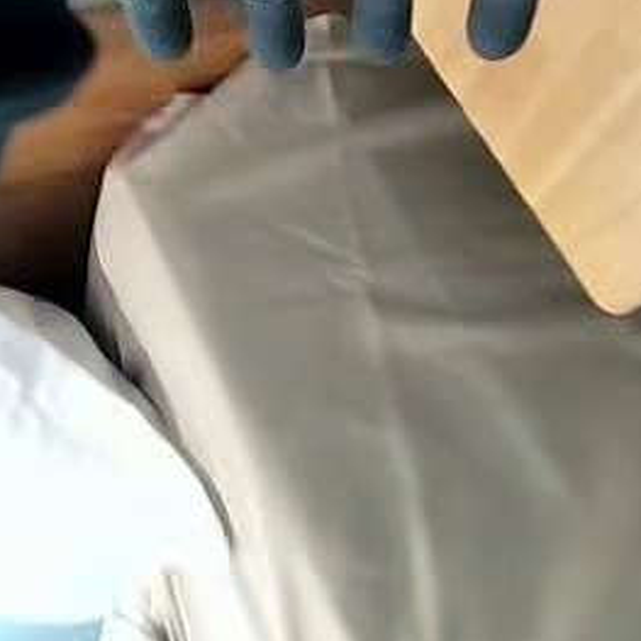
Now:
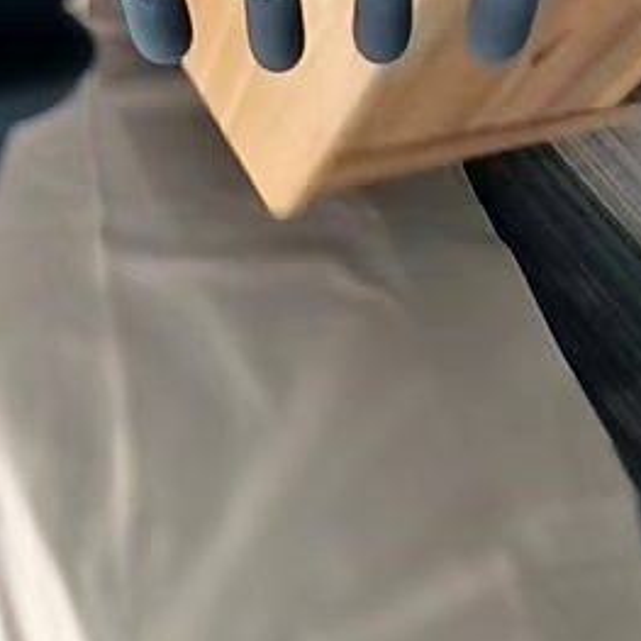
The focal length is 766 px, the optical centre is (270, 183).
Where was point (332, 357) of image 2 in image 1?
[636, 443]
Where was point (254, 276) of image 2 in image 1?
[541, 351]
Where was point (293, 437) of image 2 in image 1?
[600, 538]
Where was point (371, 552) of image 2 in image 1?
out of view
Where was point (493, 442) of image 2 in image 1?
out of view
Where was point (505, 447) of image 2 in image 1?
out of view
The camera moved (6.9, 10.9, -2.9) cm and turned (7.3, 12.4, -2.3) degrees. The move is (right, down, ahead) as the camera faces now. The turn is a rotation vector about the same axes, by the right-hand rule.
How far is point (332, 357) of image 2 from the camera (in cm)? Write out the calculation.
Match in image 1: (636, 443)
Lens distortion: small
Without the rotation = (636, 443) rotated by (-7.3, -12.4, 2.3) degrees = (450, 544)
Parallax in y = 544 - 357 = 187 px
Pixels from centre = 544 - 183 = 361 px
Depth = (focal length * move down - pixels from centre * move ahead) / parallax = (766 * 10.9 - 361 * (-2.9)) / 187 = (8349.4 - (-1046.9)) / 187 = 9396.3 / 187 = 50.2 cm
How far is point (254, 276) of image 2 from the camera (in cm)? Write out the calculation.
Match in image 1: (541, 351)
Lens distortion: small
Without the rotation = (541, 351) rotated by (-7.3, -12.4, 2.3) degrees = (363, 453)
Parallax in y = 453 - 276 = 177 px
Pixels from centre = 453 - 183 = 270 px
Depth = (focal length * move down - pixels from centre * move ahead) / parallax = (766 * 10.9 - 270 * (-2.9)) / 177 = (8349.4 - (-783)) / 177 = 9132.4 / 177 = 51.6 cm
